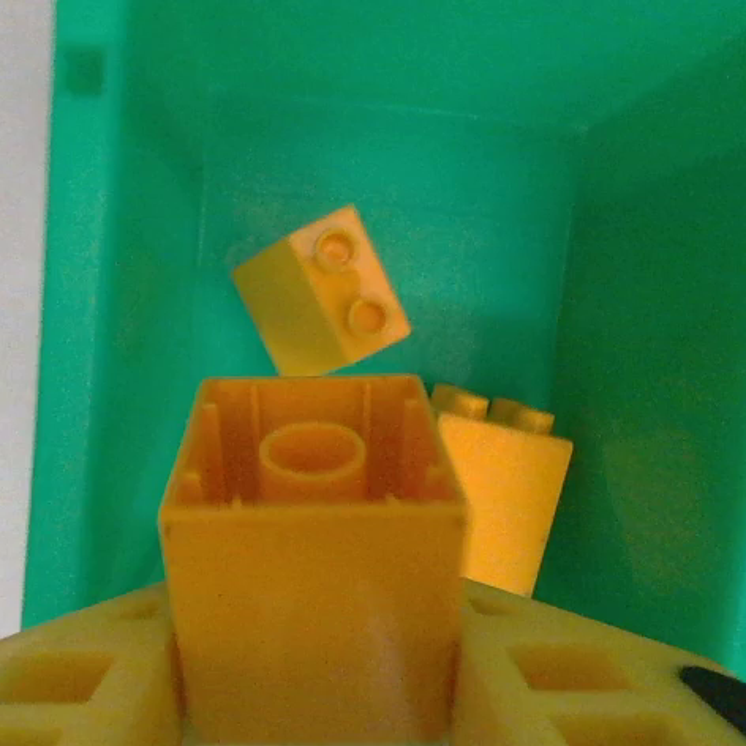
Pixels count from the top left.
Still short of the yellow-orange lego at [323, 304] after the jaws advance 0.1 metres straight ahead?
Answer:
no
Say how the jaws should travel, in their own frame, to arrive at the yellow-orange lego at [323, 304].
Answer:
right by 0.002 metres, up by 0.030 metres and forward by 0.053 metres
